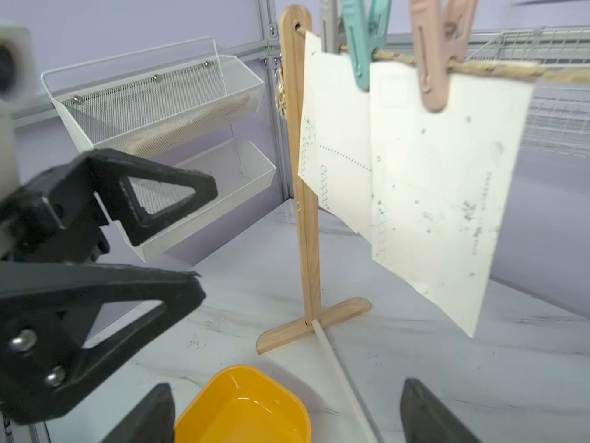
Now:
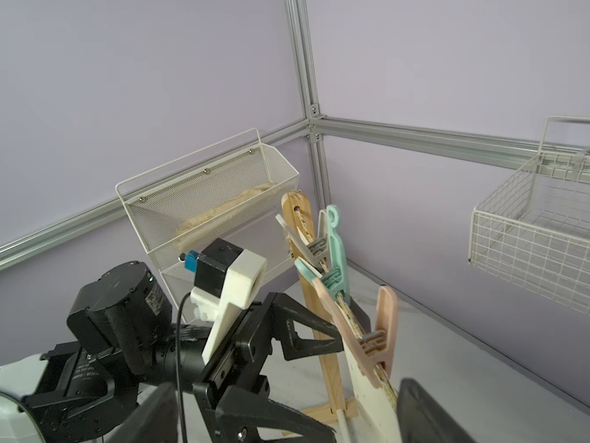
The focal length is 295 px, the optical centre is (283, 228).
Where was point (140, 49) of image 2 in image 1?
out of view
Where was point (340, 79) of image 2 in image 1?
out of view
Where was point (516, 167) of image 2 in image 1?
[478, 55]
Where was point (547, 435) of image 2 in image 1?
[498, 312]
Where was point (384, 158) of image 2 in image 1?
hidden
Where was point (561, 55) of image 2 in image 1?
out of view
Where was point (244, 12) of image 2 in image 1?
out of view
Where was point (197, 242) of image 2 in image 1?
[153, 147]
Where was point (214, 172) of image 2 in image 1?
[165, 80]
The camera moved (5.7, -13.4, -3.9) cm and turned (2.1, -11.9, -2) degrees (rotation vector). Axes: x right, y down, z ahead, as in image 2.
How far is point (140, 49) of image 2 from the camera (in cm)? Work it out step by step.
Same point in image 1: out of view, so can't triangulate
Depth by eye ~ 52.3 cm
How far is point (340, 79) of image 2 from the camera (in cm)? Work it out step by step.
Same point in image 1: out of view, so can't triangulate
Depth by eye ~ 64.3 cm
